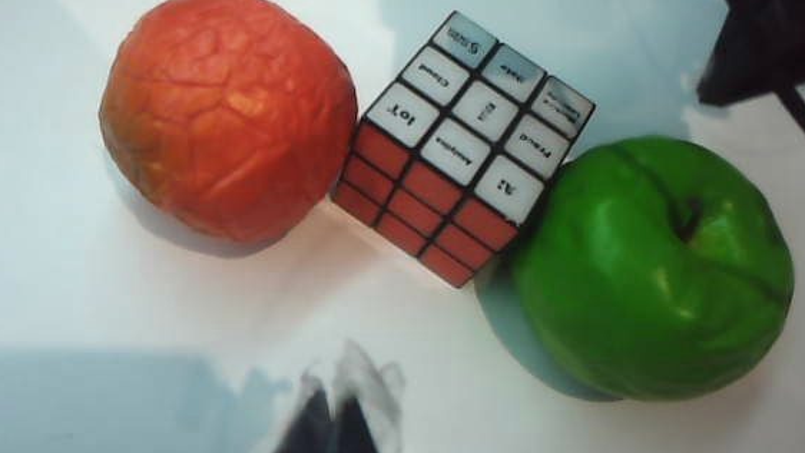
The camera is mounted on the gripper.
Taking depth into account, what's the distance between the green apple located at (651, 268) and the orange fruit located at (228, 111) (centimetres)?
About 12.2 cm apart.
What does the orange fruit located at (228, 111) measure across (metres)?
About 0.069 m across.
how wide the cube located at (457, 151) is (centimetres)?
Roughly 5.6 cm.
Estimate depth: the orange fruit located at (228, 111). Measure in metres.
0.167 m, roughly.
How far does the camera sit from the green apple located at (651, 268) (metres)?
Around 0.180 m.
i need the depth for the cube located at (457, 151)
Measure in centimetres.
About 19.0 cm from the camera.
